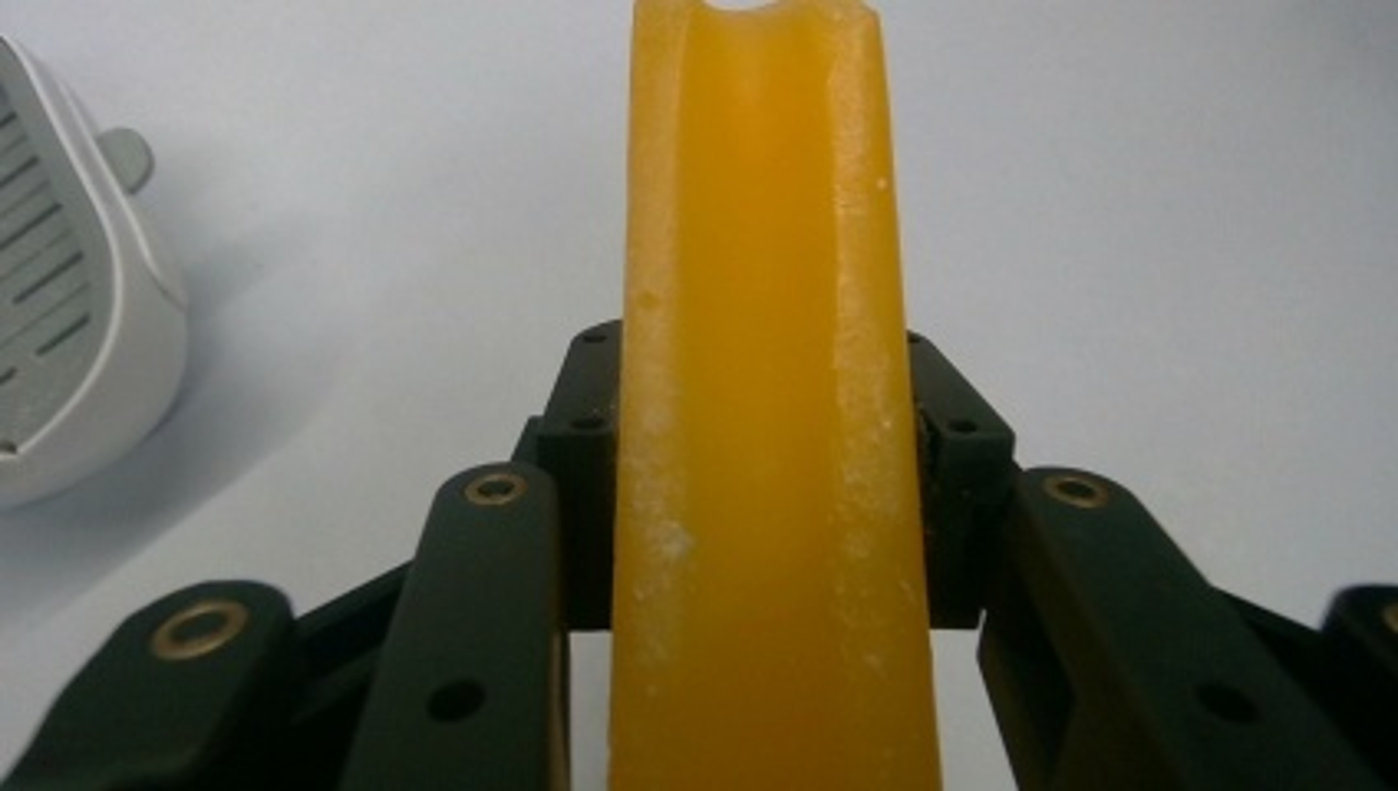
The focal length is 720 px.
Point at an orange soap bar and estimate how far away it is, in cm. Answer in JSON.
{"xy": [769, 621], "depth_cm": 6.9}
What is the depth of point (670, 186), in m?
0.082
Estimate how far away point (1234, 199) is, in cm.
25.7
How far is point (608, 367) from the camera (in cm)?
10.0
